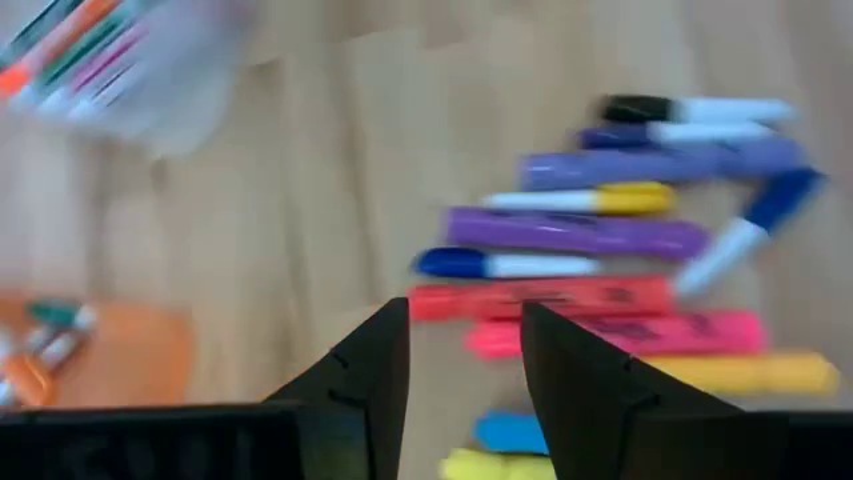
Operator: Suppose someone pokes the purple marker at (668, 239) so it slides right in the picture; does it go toward the centre or away from the centre of the frame?
Robot: away from the centre
Operator: Printed on a clear overhead transparency and flipped over, which side of the orange-capped marker at (615, 295) would the blue cap at (789, 187) show up on, left or right?
Robot: left
Operator: To guard the blue cap at (789, 187) against a sideways collision with the orange-capped marker at (615, 295), on which side of the blue cap at (789, 187) should a bumper go, right or left?
Robot: left
Operator: If you convert top-origin pixel y to y-up coordinates using y' = height - y, which has the smaller y', the orange-capped marker at (615, 295) or the blue cap at (789, 187)?
Robot: the orange-capped marker
